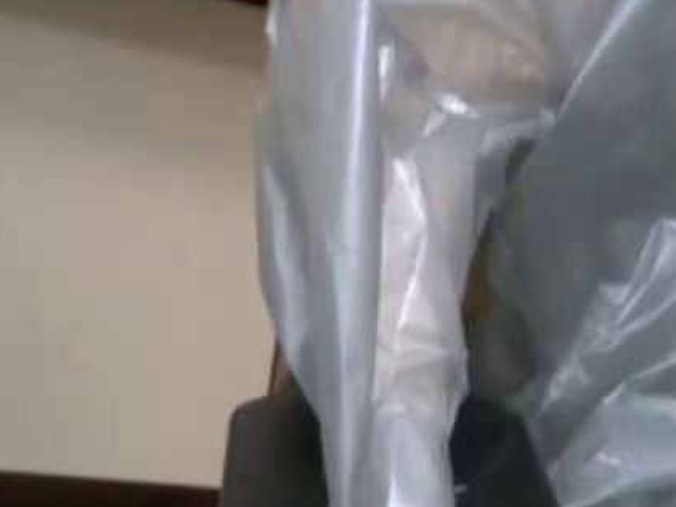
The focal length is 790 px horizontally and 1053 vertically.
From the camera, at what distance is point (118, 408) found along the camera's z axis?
294 millimetres

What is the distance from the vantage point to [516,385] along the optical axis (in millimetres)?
160

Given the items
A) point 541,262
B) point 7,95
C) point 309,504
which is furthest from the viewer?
point 7,95

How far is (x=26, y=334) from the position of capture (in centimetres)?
27.8

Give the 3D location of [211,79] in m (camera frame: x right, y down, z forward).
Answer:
(-0.043, -0.043, 0.271)

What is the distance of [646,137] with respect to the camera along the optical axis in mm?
149

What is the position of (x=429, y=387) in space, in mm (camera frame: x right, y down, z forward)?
(13, 14, 112)

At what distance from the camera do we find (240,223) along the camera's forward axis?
28.7cm

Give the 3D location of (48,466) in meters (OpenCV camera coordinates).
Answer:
(-0.111, 0.061, 0.293)

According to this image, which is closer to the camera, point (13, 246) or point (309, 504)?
point (309, 504)

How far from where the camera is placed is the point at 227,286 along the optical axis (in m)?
0.292

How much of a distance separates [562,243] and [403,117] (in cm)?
4.4

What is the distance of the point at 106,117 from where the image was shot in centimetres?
26.6

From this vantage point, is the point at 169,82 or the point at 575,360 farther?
the point at 169,82

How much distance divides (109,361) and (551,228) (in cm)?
18.8

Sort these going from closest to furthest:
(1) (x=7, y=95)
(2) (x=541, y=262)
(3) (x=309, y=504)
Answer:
(3) (x=309, y=504), (2) (x=541, y=262), (1) (x=7, y=95)

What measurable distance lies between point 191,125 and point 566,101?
16.0 cm

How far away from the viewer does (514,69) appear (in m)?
0.137

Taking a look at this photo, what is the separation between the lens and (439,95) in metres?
0.131

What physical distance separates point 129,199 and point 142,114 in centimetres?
2.3

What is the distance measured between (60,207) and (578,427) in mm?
186

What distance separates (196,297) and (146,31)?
7.3 centimetres
